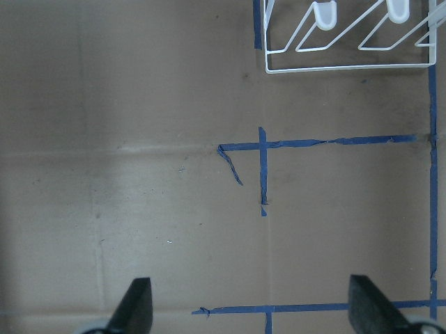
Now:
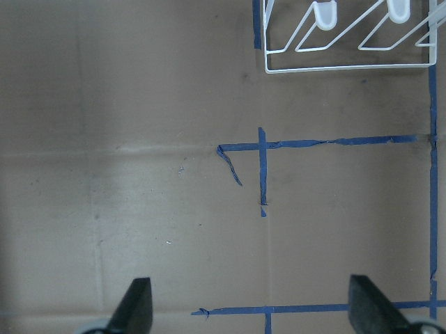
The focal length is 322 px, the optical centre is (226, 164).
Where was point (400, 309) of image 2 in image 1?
[400, 309]
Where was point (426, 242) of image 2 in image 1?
[426, 241]
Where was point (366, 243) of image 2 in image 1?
[367, 242]
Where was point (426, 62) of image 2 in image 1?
[425, 62]
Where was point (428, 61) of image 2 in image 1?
[428, 61]
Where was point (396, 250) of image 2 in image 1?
[397, 250]
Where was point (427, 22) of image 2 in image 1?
[427, 22]
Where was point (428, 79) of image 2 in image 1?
[428, 79]
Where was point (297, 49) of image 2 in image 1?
[297, 49]
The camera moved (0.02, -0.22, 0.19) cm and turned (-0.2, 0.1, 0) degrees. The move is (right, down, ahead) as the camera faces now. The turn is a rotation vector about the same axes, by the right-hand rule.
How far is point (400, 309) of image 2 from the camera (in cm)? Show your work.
Match in image 1: (400, 309)
Lens distortion: small
Corrected for the turn = (400, 309) rotated by (0.2, -0.1, 0) degrees = (399, 308)
Shift in x = 399 - 400 = -1 px, too small to triangulate
Estimated depth ≈ 46.6 cm
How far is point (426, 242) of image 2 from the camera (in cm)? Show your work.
Match in image 1: (426, 241)
Lens distortion: small
Corrected for the turn = (426, 241) rotated by (0.2, -0.1, 0) degrees = (425, 240)
Shift in y = 240 - 242 = -2 px, too small to triangulate
Estimated depth ≈ 45.7 cm
